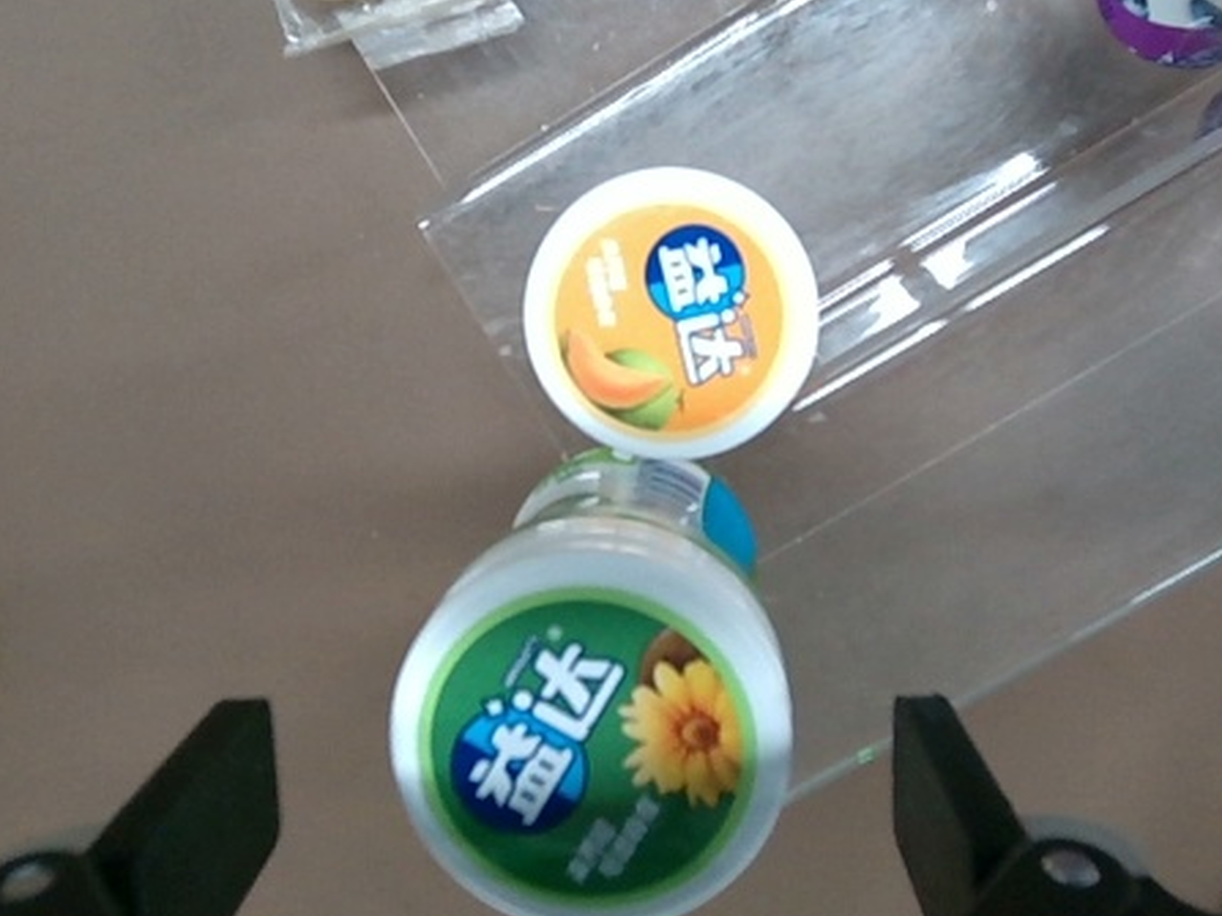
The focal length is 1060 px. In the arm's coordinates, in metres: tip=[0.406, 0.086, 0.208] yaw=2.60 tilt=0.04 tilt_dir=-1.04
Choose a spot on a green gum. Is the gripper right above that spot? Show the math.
Green gum: at (591, 753)
Spot straight below the gripper: (594, 707)
Gap right in the picture ~ 0.001 m
Gap up in the picture ~ -0.001 m
Picture right, in the arm's axes = (cos(yaw), sin(yaw)) = (cos(2.60), sin(2.60)) = (-0.857, 0.516)
Picture up, in the arm's axes = (-sin(yaw), cos(yaw)) = (-0.516, -0.857)
Move = gap right * picture right + gap up * picture up = 0.001 * (-0.857, 0.516) + (-0.001) * (-0.516, -0.857) = (0.000, 0.001) m
Target = tip + move = (0.406, 0.086) + (0.000, 0.001) = (0.406, 0.087) m
Length of the move = sqrt(0.000**2 + 0.001**2) = 0.001 m
Lined up (within 0.02 m)? 0.001 < 0.02, so yes
